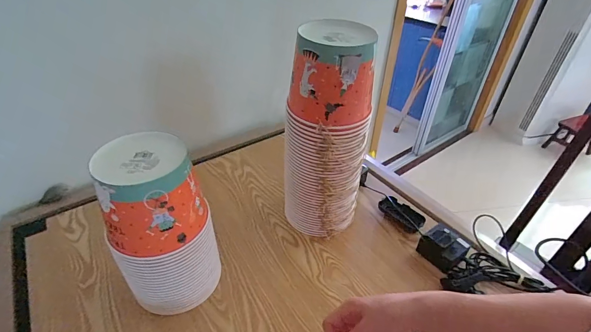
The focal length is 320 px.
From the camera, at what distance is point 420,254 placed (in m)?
0.695

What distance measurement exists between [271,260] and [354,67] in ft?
1.370

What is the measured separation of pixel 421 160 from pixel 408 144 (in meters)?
0.300

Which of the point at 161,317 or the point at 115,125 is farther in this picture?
the point at 115,125

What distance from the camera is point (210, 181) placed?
848 mm

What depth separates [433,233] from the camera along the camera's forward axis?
67.2cm

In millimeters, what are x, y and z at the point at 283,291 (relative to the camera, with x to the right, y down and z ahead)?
(-23, 243, 623)

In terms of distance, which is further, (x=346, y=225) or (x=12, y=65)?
(x=12, y=65)

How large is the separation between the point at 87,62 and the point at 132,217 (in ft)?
2.156

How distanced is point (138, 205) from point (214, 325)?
0.270 m

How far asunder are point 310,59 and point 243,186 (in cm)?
44.8

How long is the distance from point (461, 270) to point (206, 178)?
632 mm

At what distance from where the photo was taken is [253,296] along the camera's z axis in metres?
0.612

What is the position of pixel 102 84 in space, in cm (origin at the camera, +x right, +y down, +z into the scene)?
(-55.3, -23.4, 92.5)

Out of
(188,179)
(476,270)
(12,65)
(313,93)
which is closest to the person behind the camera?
(188,179)

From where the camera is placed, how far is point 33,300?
59.4 cm

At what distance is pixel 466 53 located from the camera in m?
2.049

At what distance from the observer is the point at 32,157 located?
3.076 ft

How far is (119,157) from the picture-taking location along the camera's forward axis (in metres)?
0.468

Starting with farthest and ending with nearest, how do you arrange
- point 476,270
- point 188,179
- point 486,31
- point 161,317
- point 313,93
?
1. point 486,31
2. point 476,270
3. point 161,317
4. point 313,93
5. point 188,179

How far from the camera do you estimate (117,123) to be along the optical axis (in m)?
1.006

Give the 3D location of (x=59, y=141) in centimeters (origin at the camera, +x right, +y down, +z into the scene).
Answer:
(-70.2, -7.3, 95.7)
